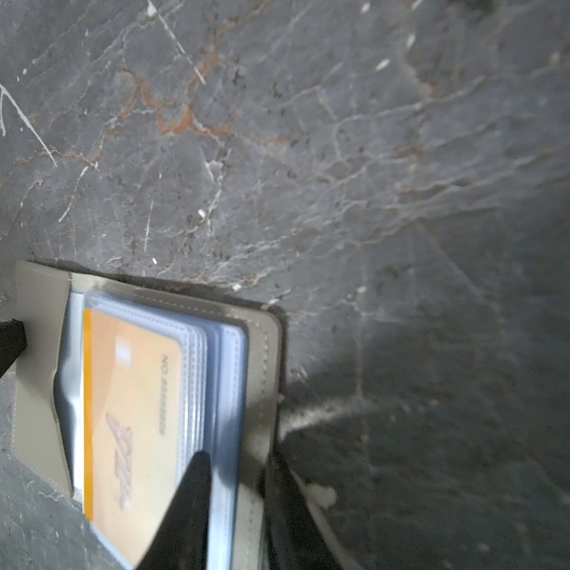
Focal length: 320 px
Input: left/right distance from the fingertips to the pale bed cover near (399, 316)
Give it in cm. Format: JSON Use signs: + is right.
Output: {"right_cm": null}
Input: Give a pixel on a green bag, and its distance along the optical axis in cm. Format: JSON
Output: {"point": null, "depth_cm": null}
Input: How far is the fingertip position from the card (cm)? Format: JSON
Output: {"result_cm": 4.1}
